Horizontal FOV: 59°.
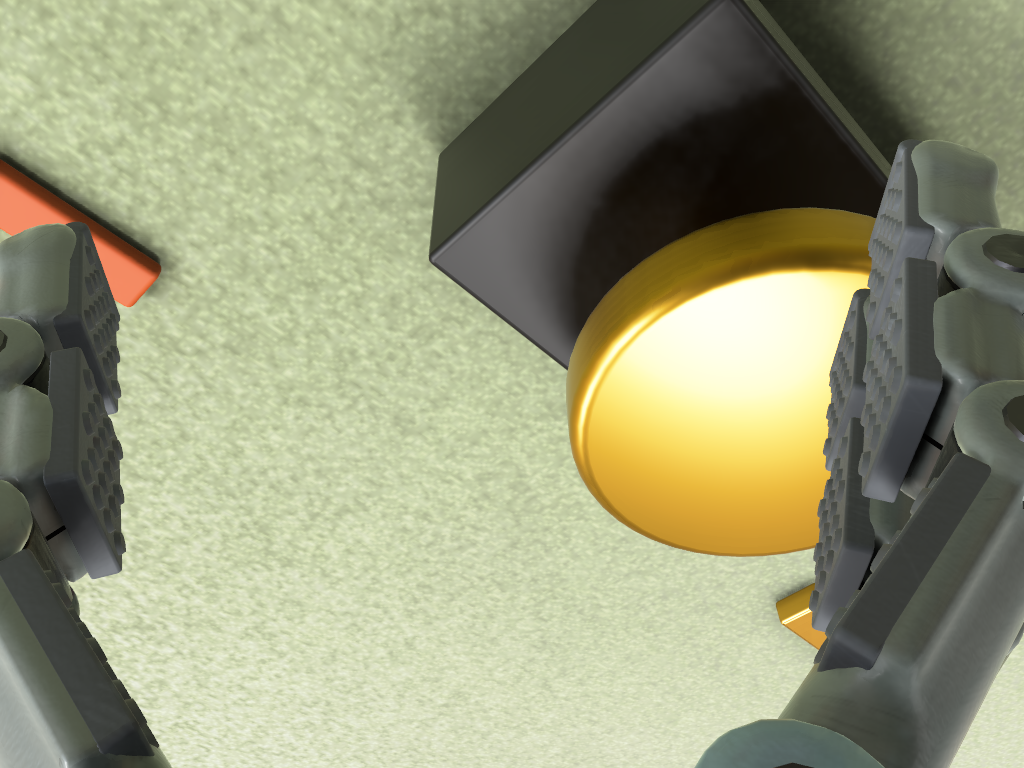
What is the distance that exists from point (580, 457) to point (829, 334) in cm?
5.8

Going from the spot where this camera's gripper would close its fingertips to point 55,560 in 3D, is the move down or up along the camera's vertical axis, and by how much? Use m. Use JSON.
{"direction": "down", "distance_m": 0.038}

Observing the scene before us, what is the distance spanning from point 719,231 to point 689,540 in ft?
0.258

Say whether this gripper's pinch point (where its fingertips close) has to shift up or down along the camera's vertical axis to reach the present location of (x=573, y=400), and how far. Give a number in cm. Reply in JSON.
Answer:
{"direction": "down", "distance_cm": 2.2}

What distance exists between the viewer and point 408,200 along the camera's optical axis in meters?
0.270

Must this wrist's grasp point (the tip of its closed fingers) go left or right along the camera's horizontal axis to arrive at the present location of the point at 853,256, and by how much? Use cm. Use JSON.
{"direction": "right", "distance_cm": 6.7}

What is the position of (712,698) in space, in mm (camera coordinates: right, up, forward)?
(101, -158, 457)

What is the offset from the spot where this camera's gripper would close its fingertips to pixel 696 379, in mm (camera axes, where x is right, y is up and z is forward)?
(42, -17, 40)

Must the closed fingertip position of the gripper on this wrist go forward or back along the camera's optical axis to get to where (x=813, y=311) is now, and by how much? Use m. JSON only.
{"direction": "forward", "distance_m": 0.029}

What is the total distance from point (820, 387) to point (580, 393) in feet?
0.161

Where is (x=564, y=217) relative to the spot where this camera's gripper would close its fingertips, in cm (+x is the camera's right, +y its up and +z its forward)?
(1.7, 2.0, 6.6)

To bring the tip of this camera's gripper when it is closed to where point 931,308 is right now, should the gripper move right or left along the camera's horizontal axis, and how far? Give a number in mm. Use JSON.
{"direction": "right", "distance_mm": 50}

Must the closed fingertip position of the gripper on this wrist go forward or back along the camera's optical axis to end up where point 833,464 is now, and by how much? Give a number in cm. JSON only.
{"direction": "back", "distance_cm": 1.8}

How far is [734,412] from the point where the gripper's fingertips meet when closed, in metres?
0.073

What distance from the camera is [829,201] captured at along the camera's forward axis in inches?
8.23

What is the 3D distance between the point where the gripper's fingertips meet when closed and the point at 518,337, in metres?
0.160

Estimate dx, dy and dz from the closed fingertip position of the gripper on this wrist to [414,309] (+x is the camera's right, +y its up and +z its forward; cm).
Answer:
(-2.7, 0.6, 15.1)

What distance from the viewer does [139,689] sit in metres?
0.444

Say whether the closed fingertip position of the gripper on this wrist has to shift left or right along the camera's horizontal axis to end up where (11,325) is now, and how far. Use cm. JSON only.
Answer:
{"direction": "left", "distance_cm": 6.0}

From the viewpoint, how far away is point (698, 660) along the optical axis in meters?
0.434
